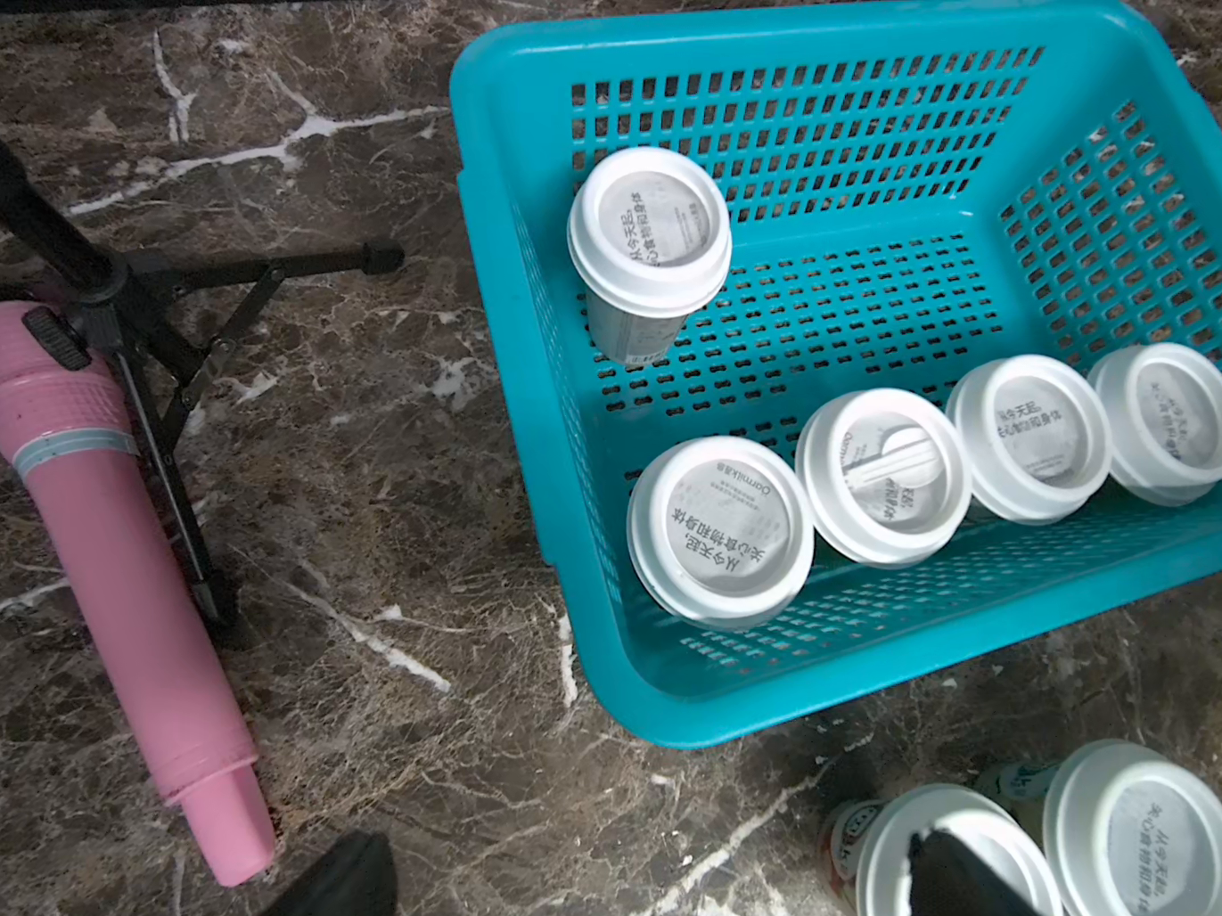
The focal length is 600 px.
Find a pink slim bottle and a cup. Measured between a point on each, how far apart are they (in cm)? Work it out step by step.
Pink slim bottle: at (55, 417), depth ≈ 23.1 cm
Cup: at (650, 216), depth ≈ 25.5 cm
Offset across the image ≈ 24.4 cm
Depth offset = 25.5 - 23.1 = 2.4 cm
Distance = √(offset across the image² + depth offset²) = √(24.4² + 2.4²) = 24.5 cm
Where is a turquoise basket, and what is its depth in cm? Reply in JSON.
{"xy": [988, 194], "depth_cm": 37.1}
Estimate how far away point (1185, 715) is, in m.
0.322
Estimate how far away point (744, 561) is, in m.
0.224
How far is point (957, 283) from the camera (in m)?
0.370
